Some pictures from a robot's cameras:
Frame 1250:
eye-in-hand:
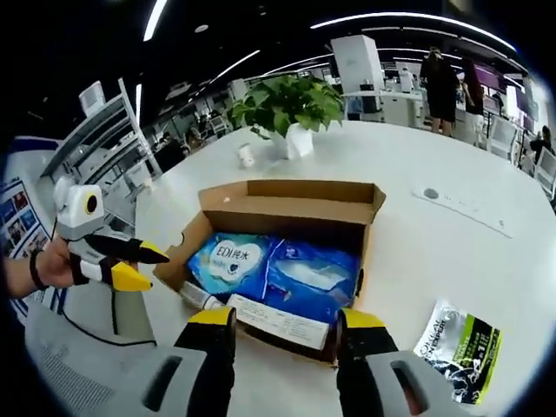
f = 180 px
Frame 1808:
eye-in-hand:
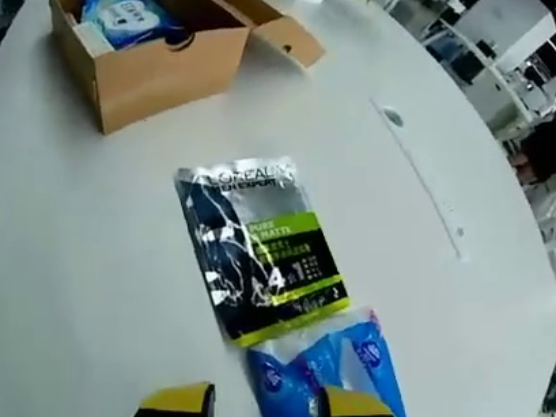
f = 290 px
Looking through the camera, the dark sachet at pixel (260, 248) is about 236 mm away.
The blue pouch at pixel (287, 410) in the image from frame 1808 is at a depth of 159 mm.
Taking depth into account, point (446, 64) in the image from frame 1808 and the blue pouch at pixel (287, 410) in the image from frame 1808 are 4509 mm apart.
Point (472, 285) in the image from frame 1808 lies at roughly 342 mm from the camera.
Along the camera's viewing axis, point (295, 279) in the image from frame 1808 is 237 mm out.
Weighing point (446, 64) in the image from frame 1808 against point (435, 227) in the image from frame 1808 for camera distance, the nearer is point (435, 227) in the image from frame 1808.
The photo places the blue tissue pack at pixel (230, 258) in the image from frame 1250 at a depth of 292 mm.
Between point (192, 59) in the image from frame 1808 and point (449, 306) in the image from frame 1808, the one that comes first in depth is point (192, 59) in the image from frame 1808.
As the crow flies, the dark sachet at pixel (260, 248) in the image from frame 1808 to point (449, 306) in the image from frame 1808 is 257 mm.
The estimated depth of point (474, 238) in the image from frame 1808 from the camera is 397 mm.
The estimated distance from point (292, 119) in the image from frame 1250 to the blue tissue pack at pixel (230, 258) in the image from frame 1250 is 429 mm.
